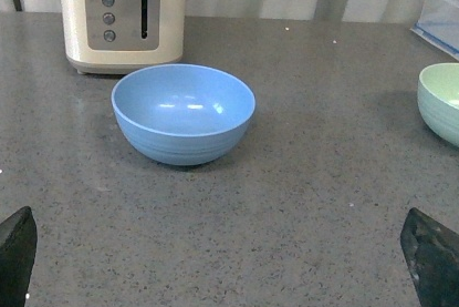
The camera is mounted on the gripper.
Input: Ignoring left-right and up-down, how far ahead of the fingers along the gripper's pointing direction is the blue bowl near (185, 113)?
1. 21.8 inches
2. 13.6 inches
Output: 2.
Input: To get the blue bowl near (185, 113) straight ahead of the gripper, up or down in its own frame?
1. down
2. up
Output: 1.
